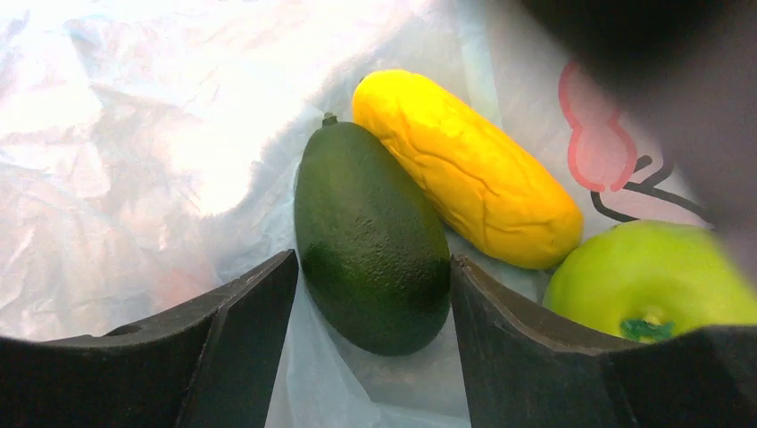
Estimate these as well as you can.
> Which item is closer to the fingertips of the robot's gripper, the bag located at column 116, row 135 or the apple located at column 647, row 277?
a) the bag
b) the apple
b
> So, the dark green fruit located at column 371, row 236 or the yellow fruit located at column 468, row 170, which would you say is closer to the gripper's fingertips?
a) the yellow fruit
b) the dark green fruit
b
